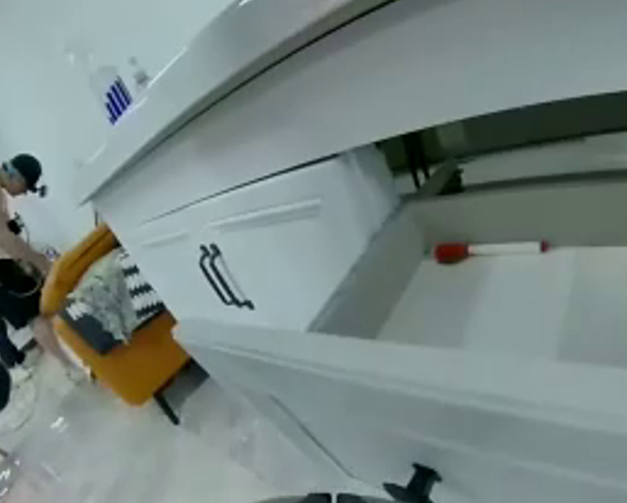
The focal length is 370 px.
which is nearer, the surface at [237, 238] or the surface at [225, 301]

the surface at [237, 238]

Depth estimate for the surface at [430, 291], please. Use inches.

12.9 in

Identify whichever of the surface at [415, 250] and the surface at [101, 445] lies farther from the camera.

the surface at [101, 445]

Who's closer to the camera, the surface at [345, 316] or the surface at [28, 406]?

the surface at [345, 316]

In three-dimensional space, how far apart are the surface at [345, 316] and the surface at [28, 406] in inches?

111.6 in

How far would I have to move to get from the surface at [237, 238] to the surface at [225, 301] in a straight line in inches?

6.7 in

